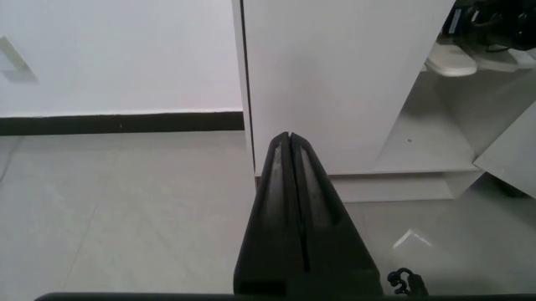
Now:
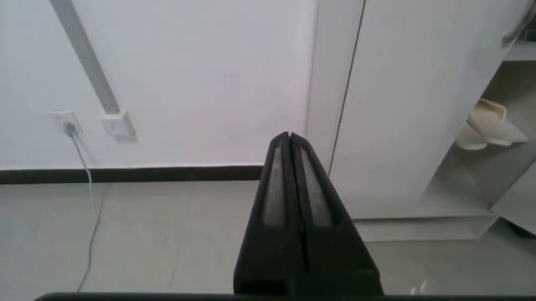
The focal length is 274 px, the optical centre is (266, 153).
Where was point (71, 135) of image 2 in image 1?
out of view
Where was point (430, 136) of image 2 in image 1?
[385, 45]
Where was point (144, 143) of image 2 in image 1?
[45, 83]
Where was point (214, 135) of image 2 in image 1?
[131, 71]
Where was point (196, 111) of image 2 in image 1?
[97, 37]
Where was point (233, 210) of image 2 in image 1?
[164, 166]
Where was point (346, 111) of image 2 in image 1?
out of view
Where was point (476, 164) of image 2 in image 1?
[461, 105]
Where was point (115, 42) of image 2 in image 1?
out of view
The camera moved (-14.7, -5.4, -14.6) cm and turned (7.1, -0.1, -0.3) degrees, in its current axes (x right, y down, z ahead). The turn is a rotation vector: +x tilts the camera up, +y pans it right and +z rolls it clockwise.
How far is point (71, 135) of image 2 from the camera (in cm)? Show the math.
Match in image 1: out of view, so can't triangulate
Depth by eye ≈ 71.8 cm
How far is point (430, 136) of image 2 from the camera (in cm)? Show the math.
Match in image 1: (385, 45)
Lens distortion: small
Without the rotation = (385, 45) rotated by (-7.1, 0.1, 0.3) degrees = (381, 83)
Shift in y = 83 - 136 = -53 px
Pixels from centre = 83 - 153 = -70 px
Depth = (focal length * move down - pixels from centre * move ahead) / shift = (274 * (-5.4) - (-70) * (-14.6)) / (-53) = (-1479.6 - 1022) / (-53) = -2501.6 / (-53) = 47.2 cm
